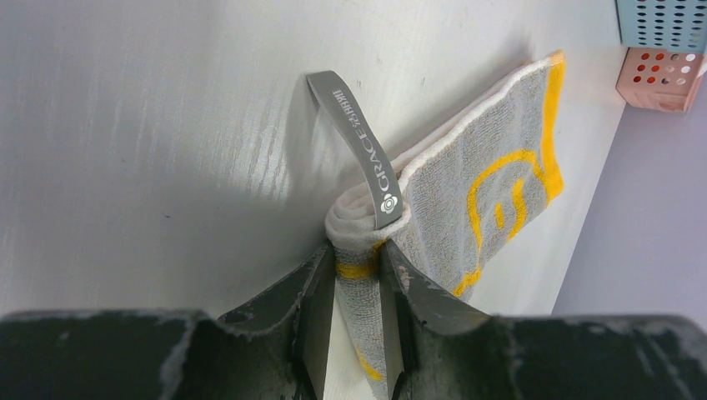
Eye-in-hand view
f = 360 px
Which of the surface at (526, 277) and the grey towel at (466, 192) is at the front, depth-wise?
Looks like the grey towel at (466, 192).
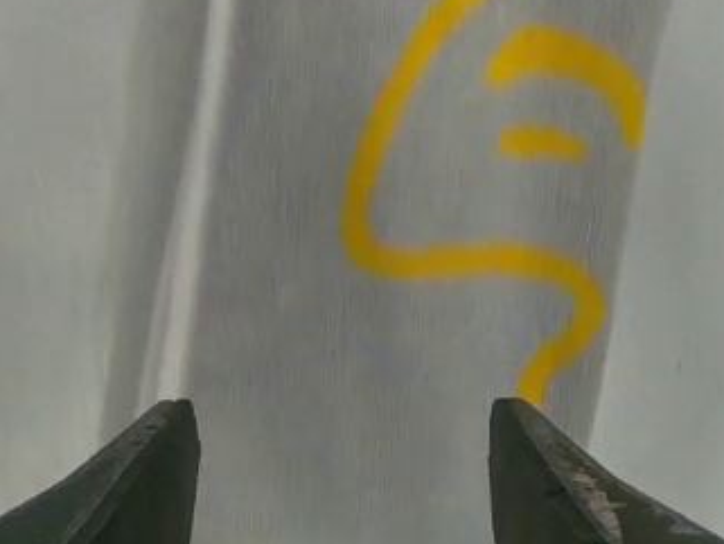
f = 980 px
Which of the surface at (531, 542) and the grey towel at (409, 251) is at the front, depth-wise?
Looks like the surface at (531, 542).
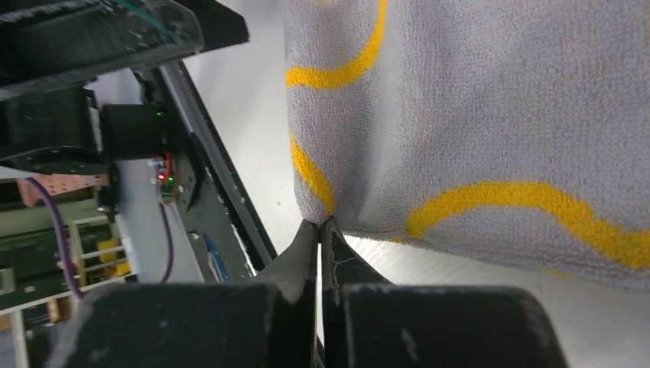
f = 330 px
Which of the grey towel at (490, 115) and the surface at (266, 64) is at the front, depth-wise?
Looks like the grey towel at (490, 115).
